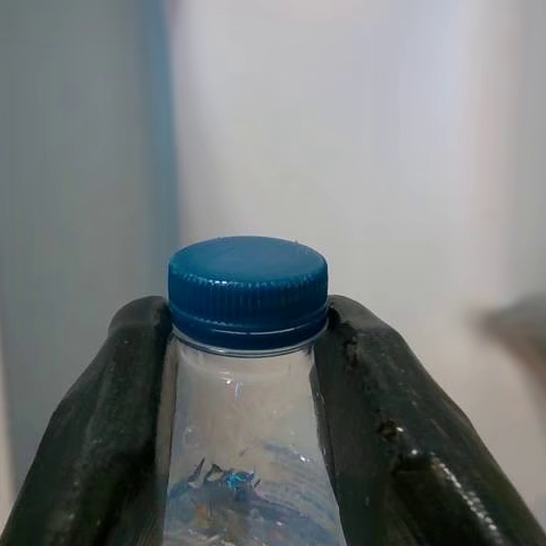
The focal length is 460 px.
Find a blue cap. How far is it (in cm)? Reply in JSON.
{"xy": [243, 292], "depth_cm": 7.4}
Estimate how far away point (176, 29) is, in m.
0.151
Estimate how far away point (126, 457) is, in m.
0.058
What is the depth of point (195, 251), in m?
0.093
